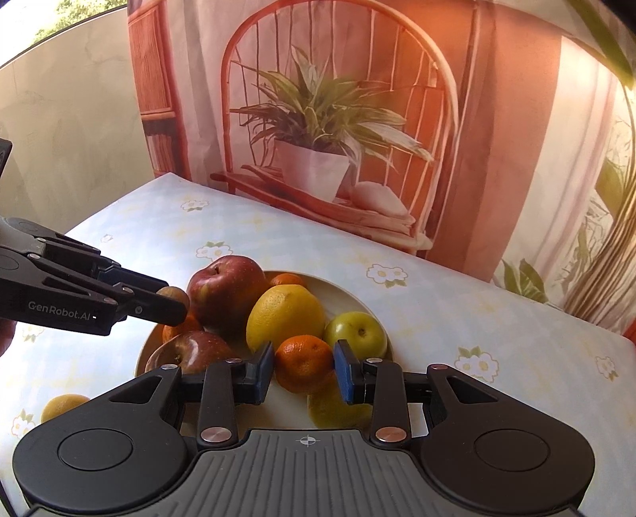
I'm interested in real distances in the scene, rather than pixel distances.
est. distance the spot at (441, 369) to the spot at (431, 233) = 37.1 centimetres.
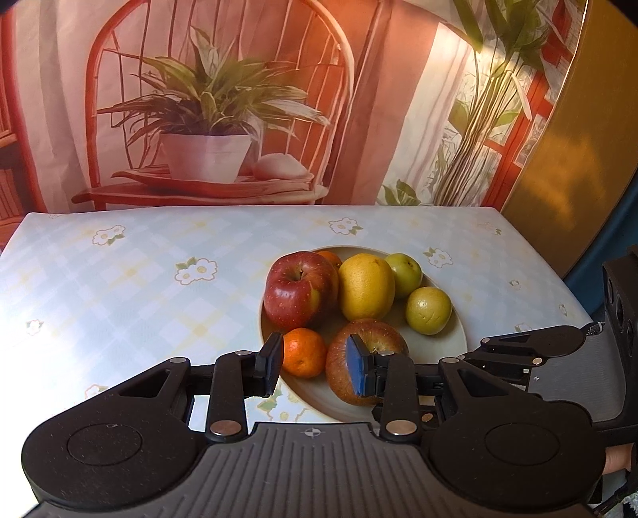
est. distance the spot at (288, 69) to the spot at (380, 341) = 37.0 centimetres.
